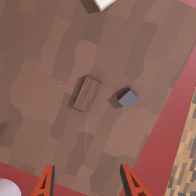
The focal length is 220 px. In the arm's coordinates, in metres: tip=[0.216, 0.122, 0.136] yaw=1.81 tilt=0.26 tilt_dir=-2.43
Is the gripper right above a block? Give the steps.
Block: pixel (87, 94)
Going straight down, the gripper lands at: (93, 95)
Offset right in the image ≈ -0.009 m
Offset up in the image ≈ 0.002 m
Image right, in the arm's axes = (cos(yaw), sin(yaw)) = (cos(1.81), sin(1.81)) = (-0.237, 0.972)
Image up, in the arm's axes = (-sin(yaw), cos(yaw)) = (-0.972, -0.237)
Move = offset right × image right + offset up × image up = -0.009 × (-0.237, 0.972) + 0.002 × (-0.972, -0.237) = (0.000, -0.009) m
Target = tip + move = (0.216, 0.122) + (0.000, -0.009) = (0.216, 0.113) m
Distance to move = √(0.000² + (-0.009)²) = 0.009 m
Lined up (within 0.02 m)? 0.009 < 0.02, so yes
